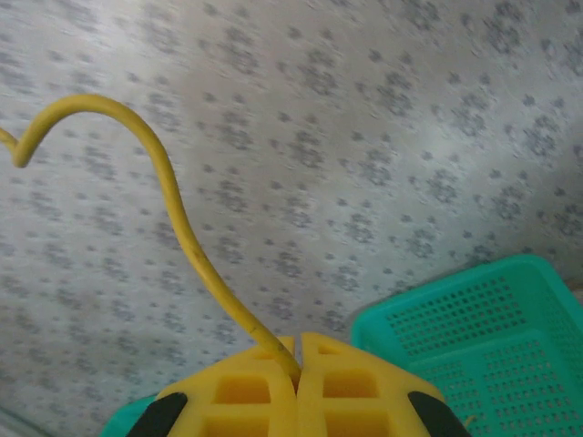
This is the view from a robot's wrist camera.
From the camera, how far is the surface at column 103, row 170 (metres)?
0.455m
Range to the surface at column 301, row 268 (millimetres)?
513mm
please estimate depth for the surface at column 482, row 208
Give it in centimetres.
44.7cm
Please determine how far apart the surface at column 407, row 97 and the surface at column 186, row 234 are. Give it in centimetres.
37.8cm
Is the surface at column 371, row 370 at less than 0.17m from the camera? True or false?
true
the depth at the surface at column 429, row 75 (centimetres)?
37.3cm
